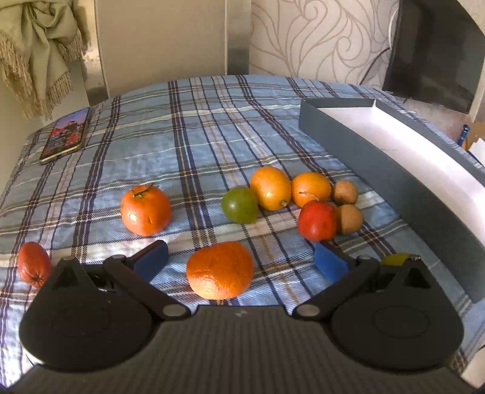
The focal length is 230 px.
The green fruit measures 2.7 cm across.
Straight-line distance, the long grey box at (394, 170) to the green fruit at (239, 205): 14.1 cm.
Comparing the rough orange with the green fruit, the object at greater depth is the green fruit.
Of the two, the long grey box and the phone, the one nearest the camera is the long grey box.
